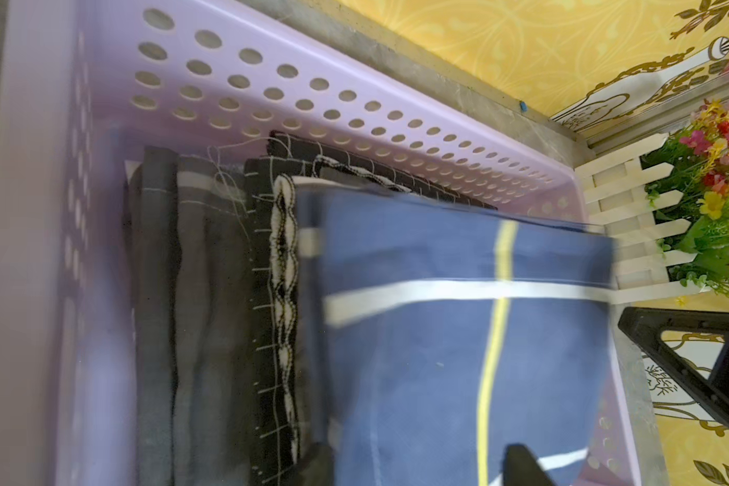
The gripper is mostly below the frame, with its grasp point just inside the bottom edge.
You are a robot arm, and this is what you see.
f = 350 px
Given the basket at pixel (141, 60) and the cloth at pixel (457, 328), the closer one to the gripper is the cloth.
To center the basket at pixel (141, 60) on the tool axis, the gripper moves 0.101 m left and 0.093 m up.
